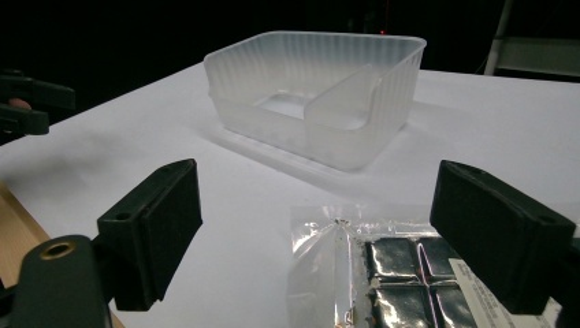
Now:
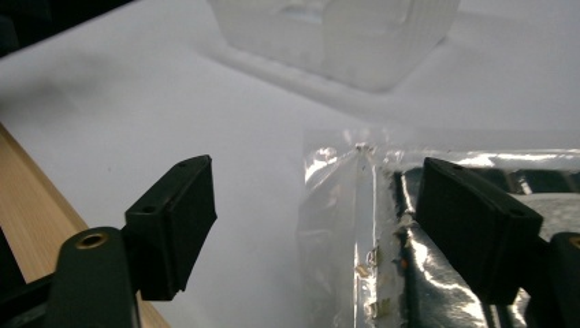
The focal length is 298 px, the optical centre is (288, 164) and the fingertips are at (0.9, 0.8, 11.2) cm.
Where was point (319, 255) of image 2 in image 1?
[305, 316]
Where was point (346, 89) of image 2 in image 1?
[326, 168]
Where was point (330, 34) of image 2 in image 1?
[311, 126]
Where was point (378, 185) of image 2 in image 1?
[352, 253]
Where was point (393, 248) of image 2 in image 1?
[365, 307]
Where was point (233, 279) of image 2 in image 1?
out of view
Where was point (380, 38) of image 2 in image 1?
[352, 131]
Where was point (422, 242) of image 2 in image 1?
[388, 301]
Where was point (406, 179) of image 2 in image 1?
[375, 248]
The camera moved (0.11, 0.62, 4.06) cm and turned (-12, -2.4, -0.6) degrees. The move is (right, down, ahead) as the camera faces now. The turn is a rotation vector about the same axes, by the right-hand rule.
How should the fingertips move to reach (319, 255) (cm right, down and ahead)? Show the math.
Same point in image 1: (305, 316)
Lens distortion: small, but the point shifts too little to triangulate reliably
Depth by eye ≈ 16.0 cm
Right of the camera = (x - centre x) × depth / focal length = (319 - 288) × 16.0 / 298 = 1.7 cm
Down from the camera = (y - centre y) × depth / focal length = (255 - 164) × 16.0 / 298 = 4.9 cm
Offset = (right, down, depth) - fingertips = (1.7, 4.9, 16.0) - (0.9, 0.8, 11.2) = (0.8, 4.1, 4.8) cm
If I closed now, would that point be between the fingertips? no
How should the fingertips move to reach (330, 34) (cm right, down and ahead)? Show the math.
Same point in image 1: (311, 126)
Lens distortion: small
Without the rotation = (311, 126) rotated by (12, 2.4, 0.6) degrees = (326, 60)
Shift in y = 60 - 34 = 26 px
Pixels from centre = 60 - 164 = -104 px
Depth = (focal length × move down - pixels from centre × move ahead) / shift = (298 × 0.62 - (-104) × 4.06) / 26 = (184.76 - (-422.24)) / 26 = 607 / 26 = 23.3 cm
Right of the camera = (x - centre x) × depth / focal length = (330 - 288) × 23.3 / 298 = 3.3 cm
Down from the camera = (y - centre y) × depth / focal length = (34 - 164) × 23.3 / 298 = -10.2 cm
Offset = (right, down, depth) - fingertips = (3.3, -10.2, 23.3) - (0.9, 0.8, 11.2) = (2.4, -11.0, 12.1) cm
If I closed now, would that point be between the fingertips? no
